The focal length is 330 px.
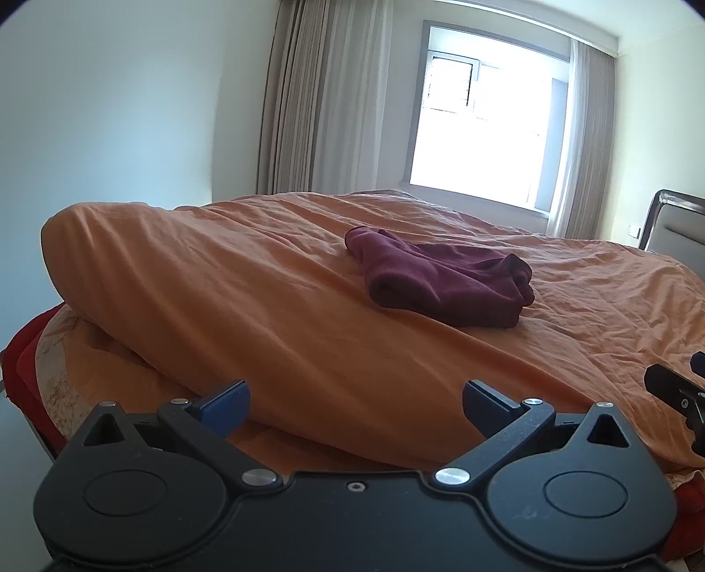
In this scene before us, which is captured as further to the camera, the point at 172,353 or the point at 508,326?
the point at 508,326

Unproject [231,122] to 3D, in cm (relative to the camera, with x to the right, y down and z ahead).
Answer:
(-97.5, -142.8, 216.9)

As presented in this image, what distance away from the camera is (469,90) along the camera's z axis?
2.807 metres

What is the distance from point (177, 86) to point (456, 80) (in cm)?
274.0

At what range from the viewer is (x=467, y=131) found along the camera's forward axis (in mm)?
2942

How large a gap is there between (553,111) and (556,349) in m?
3.509

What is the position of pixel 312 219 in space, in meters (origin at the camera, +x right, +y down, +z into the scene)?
(-0.095, -0.181, 0.684)

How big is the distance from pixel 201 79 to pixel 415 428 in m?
2.381

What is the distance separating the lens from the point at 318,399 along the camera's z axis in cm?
25.9

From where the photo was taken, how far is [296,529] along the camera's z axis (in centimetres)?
4.7

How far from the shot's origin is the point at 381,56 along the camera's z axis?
2260 millimetres

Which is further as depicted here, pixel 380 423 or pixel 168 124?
pixel 168 124

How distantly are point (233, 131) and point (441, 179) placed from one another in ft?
6.639

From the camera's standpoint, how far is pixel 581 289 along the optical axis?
1.914ft

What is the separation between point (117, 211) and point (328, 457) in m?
0.445

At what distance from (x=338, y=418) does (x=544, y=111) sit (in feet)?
12.637

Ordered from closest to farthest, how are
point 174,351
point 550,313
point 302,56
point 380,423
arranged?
point 380,423 < point 174,351 < point 550,313 < point 302,56

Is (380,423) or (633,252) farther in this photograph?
(633,252)

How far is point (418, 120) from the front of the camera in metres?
2.522

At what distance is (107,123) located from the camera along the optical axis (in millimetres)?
1081

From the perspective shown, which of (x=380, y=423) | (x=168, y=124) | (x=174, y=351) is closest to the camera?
(x=380, y=423)

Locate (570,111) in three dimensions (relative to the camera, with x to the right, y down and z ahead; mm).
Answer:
(1899, -1718, 2093)

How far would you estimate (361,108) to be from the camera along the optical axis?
8.134 feet
